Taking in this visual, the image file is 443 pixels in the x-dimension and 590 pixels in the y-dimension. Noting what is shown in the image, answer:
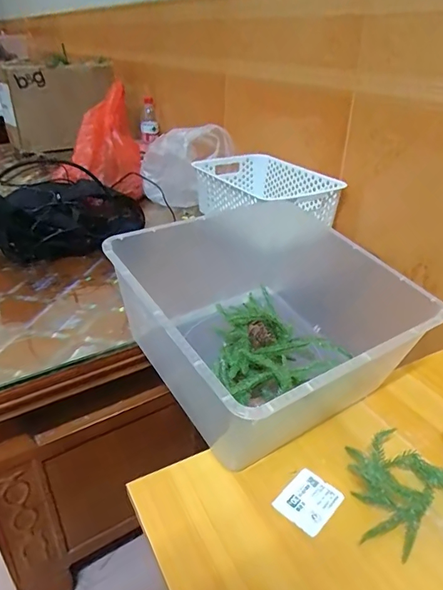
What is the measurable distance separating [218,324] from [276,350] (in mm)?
138

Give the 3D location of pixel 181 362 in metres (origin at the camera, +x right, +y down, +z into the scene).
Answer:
(-0.060, 0.102, 0.663)

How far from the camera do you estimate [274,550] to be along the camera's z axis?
15.43 inches

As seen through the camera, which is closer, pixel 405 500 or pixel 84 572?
pixel 405 500

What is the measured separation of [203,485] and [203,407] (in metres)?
0.274

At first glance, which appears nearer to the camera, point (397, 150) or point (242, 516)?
point (242, 516)

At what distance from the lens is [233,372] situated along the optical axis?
0.523m

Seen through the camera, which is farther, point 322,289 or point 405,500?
point 322,289

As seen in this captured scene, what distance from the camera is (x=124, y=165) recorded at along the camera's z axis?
3.717ft

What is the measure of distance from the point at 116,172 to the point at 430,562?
1.017 metres

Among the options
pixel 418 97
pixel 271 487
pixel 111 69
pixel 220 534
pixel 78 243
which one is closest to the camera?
pixel 220 534

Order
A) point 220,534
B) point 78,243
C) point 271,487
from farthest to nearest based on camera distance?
1. point 78,243
2. point 271,487
3. point 220,534

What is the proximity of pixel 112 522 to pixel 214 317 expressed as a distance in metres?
0.451

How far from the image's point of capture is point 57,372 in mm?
554

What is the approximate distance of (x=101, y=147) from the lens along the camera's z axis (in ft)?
3.752

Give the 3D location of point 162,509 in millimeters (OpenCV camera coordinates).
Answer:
(-56, 204, 414)

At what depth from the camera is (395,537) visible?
1.310ft

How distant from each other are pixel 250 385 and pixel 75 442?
32.7cm

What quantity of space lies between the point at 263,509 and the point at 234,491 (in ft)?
0.109

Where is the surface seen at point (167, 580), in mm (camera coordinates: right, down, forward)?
(-45, 239, 366)

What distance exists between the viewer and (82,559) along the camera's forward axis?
2.661 ft

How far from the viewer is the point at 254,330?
55.7 cm

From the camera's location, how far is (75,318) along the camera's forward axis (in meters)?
0.662
